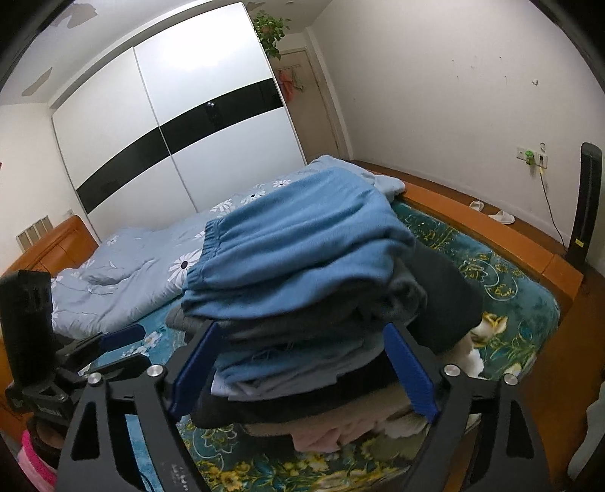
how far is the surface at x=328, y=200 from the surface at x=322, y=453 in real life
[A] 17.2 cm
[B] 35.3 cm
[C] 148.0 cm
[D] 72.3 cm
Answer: B
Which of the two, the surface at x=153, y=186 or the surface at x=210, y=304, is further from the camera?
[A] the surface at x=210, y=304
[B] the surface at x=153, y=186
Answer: B
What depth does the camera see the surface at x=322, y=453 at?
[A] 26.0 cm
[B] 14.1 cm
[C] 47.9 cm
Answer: A
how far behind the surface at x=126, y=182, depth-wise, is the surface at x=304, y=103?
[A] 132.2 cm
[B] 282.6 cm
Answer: A
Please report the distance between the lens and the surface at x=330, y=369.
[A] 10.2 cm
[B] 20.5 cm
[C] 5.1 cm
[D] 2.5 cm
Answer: B
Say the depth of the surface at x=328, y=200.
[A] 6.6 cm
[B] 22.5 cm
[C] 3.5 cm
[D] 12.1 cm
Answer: B
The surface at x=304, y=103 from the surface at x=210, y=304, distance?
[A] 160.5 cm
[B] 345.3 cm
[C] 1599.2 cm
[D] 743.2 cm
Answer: B
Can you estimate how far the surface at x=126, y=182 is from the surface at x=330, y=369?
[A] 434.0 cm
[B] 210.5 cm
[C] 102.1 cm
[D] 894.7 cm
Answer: B
